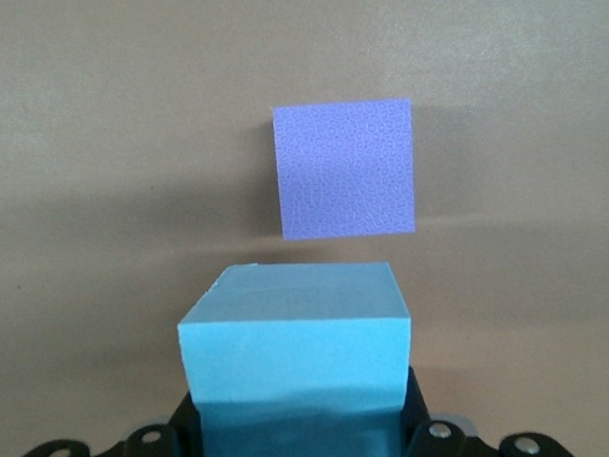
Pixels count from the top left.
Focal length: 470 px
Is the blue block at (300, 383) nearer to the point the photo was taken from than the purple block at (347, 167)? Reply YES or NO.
YES
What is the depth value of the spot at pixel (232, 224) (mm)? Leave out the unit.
272
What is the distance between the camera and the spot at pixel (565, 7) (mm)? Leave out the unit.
233
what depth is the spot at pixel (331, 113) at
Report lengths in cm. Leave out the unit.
19.8
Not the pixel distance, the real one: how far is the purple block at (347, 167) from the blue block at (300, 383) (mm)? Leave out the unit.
105
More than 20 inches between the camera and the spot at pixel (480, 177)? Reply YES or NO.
NO
